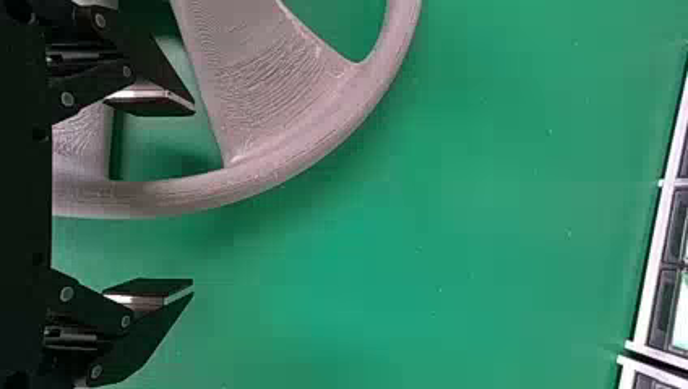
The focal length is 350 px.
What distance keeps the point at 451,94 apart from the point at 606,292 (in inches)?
9.13

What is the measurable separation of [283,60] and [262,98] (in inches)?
0.95

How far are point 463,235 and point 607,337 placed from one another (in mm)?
190

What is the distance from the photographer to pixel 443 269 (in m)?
0.24

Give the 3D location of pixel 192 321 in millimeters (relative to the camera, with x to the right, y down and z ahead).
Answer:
(-79, 64, 179)

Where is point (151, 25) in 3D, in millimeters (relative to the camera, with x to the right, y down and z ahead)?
(-96, -86, 172)

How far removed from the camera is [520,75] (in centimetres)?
26.9

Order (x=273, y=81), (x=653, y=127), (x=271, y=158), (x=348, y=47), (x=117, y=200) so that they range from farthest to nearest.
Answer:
1. (x=653, y=127)
2. (x=348, y=47)
3. (x=273, y=81)
4. (x=271, y=158)
5. (x=117, y=200)

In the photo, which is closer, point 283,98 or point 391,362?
point 283,98

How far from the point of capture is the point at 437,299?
0.784ft

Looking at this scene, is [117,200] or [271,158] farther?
[271,158]

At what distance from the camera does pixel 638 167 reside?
12.91 inches

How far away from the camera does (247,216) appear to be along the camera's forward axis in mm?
190

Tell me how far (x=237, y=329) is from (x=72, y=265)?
0.275ft

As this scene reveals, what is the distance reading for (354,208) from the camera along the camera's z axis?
0.21m

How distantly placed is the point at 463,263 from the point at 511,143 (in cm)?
10.0

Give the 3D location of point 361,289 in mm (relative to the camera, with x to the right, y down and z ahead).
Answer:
(9, 57, 216)

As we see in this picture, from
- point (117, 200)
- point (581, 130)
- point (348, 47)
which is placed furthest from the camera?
point (581, 130)

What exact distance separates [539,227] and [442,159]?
108mm

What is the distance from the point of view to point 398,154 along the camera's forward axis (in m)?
0.23

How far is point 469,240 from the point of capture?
0.821 feet

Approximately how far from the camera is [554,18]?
0.28 m

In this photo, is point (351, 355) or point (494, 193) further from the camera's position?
point (494, 193)
